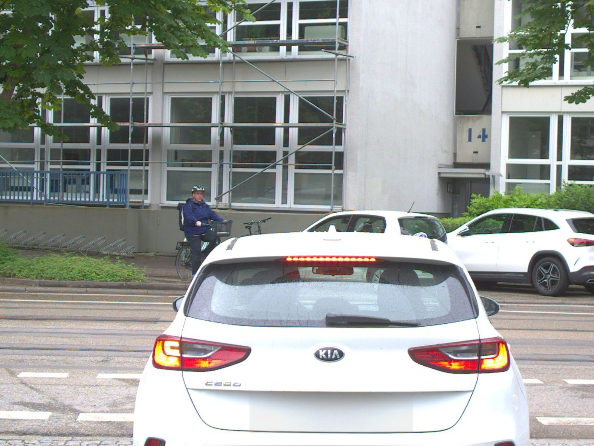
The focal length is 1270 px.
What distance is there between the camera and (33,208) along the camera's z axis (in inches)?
1301

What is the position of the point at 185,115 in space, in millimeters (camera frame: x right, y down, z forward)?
(-2945, -2840, 33728)

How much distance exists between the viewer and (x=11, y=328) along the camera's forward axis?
14514 millimetres

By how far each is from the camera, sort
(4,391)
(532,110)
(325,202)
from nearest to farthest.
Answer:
1. (4,391)
2. (325,202)
3. (532,110)

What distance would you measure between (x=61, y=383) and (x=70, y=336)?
300 cm

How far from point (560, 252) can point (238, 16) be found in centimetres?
1277

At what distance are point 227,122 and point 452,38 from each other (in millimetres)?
8417

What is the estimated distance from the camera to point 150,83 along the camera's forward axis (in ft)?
110

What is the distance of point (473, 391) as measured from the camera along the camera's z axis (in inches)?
208

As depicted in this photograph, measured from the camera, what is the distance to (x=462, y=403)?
17.3 ft

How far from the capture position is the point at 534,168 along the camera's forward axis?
3918 cm

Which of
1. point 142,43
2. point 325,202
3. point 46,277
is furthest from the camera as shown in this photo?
point 142,43

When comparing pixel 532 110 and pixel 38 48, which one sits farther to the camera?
pixel 532 110

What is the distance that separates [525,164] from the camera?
38144 mm

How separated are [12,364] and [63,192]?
76.6 ft

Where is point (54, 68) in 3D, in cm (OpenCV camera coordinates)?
(-453, -285, 2374)

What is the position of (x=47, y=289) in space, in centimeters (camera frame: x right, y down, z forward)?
(-416, 110, 2123)

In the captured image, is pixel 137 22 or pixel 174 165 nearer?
pixel 137 22

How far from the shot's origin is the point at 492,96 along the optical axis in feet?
136

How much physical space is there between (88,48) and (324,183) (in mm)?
7185

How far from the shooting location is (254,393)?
17.3 feet

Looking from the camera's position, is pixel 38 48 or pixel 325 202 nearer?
pixel 38 48

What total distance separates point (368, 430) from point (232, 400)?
0.58 meters
